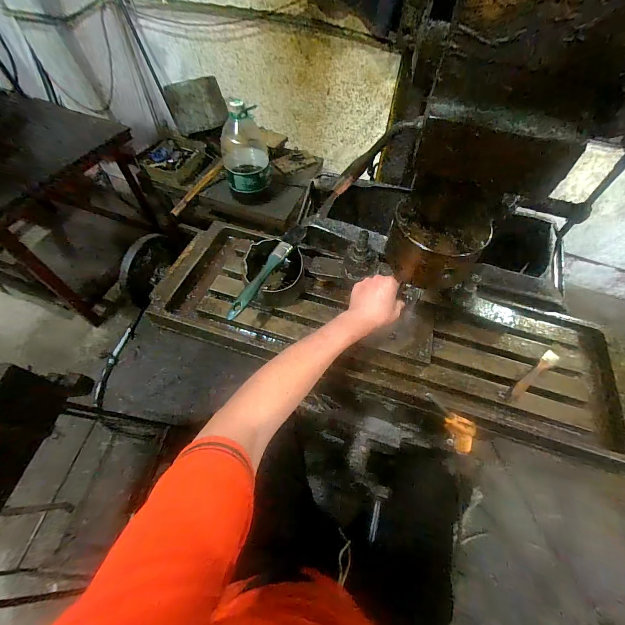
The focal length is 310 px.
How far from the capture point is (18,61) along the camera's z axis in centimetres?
182.8

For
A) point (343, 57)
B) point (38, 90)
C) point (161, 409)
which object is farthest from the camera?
point (38, 90)

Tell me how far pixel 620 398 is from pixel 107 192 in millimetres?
2266

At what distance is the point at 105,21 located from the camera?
4.614 feet

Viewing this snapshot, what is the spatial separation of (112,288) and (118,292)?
0.031m

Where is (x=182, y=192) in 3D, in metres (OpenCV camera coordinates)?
(-0.564, -0.528, 1.386)

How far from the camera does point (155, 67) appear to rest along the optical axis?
5.245 ft

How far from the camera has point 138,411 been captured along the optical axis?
1.426 m

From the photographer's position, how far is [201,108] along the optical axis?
1.342 metres

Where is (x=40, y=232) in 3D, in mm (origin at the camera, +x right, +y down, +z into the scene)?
(-1394, -415, 1681)

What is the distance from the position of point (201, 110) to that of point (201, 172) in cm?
25.2

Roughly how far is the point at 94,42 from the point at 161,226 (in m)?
0.832

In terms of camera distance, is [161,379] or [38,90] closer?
[161,379]

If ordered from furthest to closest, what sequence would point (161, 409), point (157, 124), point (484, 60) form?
point (157, 124) > point (161, 409) > point (484, 60)

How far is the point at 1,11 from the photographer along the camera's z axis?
1605 millimetres

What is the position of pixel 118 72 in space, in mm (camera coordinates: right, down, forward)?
(-953, -1192, 1558)

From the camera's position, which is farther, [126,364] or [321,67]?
[126,364]

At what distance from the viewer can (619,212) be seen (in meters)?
1.328

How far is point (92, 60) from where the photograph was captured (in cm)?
146.7

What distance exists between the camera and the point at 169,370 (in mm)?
1510

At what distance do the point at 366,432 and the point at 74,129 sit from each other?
4.711 ft

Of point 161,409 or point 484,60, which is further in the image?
point 161,409

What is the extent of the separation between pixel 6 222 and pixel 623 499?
244.8cm
